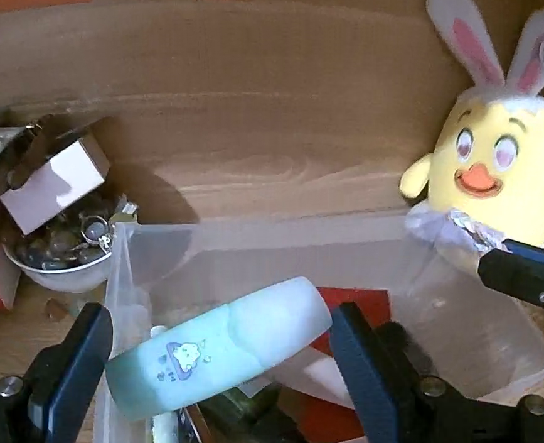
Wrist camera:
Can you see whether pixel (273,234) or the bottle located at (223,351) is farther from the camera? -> Pixel (273,234)
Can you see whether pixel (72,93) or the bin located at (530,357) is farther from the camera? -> Pixel (72,93)
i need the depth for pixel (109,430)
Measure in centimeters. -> About 13.2 cm
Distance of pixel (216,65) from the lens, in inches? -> About 11.4 in
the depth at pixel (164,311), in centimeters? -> About 27.8 cm
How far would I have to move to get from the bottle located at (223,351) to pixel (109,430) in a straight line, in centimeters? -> About 7.7 cm
